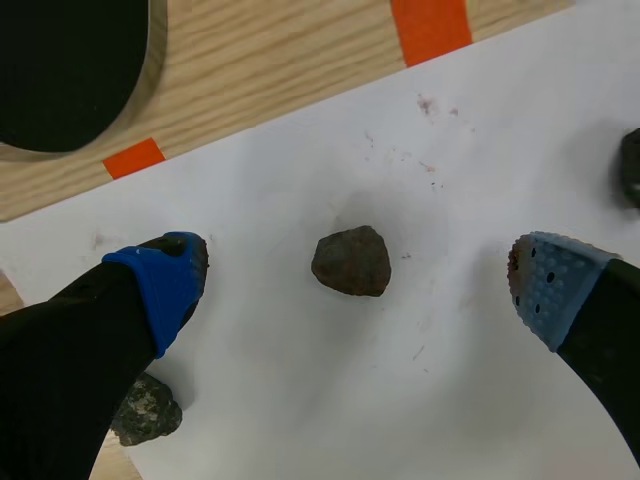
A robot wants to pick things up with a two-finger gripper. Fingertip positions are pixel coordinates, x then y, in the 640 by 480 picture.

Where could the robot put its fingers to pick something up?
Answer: [[278, 261], [421, 243]]

